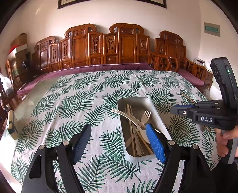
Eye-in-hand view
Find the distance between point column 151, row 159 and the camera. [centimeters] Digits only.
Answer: 20.2
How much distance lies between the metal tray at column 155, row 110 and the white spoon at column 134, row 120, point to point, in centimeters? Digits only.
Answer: 7.7
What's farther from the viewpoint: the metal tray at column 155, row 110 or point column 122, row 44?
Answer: point column 122, row 44
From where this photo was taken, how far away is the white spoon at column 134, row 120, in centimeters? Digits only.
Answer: 28.7
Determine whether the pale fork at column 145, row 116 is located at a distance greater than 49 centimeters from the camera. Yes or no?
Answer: No.
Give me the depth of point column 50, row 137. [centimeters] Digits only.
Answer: 23.5
